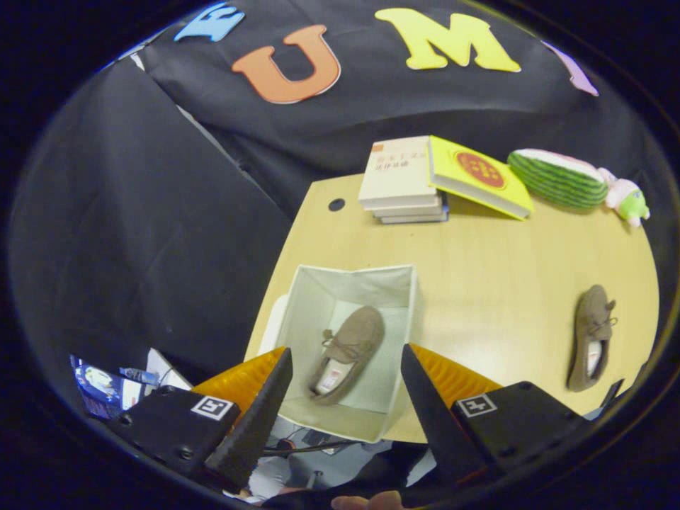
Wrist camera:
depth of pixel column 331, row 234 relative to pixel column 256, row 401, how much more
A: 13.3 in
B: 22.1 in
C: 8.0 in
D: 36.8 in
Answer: B
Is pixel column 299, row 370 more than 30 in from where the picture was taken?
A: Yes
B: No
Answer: B
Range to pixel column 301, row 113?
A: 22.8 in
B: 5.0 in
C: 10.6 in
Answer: A
